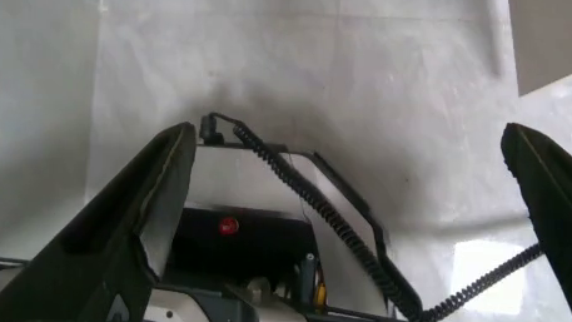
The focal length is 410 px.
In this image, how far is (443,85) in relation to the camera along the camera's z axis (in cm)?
78.1

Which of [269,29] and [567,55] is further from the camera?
[269,29]

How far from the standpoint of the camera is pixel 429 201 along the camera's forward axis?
2.620 ft

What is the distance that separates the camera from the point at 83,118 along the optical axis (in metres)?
0.999

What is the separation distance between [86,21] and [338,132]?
624 mm

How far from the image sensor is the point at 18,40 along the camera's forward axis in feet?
2.675

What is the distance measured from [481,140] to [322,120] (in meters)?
0.315

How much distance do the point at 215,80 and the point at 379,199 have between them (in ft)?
1.434

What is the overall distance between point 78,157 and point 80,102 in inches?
5.03

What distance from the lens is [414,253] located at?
0.813 metres

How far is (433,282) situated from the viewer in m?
0.806

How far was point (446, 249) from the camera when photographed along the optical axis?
2.608ft

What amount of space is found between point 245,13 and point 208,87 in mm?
181

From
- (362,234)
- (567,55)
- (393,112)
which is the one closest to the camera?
(567,55)

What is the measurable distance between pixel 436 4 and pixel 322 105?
30.2 cm

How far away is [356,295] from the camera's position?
23.69 inches

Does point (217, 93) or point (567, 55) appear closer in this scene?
point (567, 55)

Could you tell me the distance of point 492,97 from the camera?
0.758 meters

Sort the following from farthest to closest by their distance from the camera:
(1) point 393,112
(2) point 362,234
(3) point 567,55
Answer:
(1) point 393,112 > (2) point 362,234 > (3) point 567,55

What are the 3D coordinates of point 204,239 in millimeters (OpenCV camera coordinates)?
(-122, 120, 651)

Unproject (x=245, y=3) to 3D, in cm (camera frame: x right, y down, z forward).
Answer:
(-8.5, -34.3, 89.4)

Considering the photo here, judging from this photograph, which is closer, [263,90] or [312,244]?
[312,244]

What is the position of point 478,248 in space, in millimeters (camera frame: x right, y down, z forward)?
(374, 170, 776)
